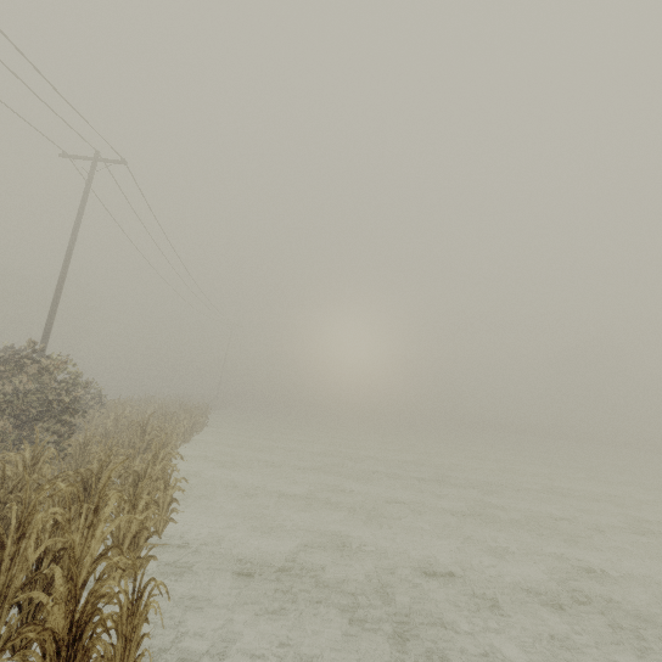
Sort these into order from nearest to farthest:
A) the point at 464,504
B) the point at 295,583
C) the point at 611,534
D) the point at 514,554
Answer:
the point at 295,583 → the point at 514,554 → the point at 611,534 → the point at 464,504

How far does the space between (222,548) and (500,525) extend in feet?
26.0

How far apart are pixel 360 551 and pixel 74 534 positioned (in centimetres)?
583

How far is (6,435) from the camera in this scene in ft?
34.4

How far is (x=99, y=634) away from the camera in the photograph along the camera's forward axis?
318 centimetres

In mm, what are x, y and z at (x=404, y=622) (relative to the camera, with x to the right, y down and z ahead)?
(1083, 4275, 5769)

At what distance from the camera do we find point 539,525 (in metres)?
11.6

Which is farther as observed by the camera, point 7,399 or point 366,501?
point 366,501

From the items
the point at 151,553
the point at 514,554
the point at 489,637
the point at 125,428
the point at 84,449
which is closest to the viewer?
the point at 489,637

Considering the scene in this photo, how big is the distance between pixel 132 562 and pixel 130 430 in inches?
426

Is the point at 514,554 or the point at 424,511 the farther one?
the point at 424,511

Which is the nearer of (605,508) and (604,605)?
(604,605)

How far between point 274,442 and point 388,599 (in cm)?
1986

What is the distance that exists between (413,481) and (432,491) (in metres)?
1.60

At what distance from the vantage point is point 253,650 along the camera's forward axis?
4.83 m

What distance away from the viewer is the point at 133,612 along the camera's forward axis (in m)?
3.89

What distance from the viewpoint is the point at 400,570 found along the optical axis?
758 centimetres

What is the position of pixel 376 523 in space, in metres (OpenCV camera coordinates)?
(1.21, 5.08, 10.30)

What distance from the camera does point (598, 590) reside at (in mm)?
7483

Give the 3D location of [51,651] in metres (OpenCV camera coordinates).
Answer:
(-2.11, 2.43, 3.02)
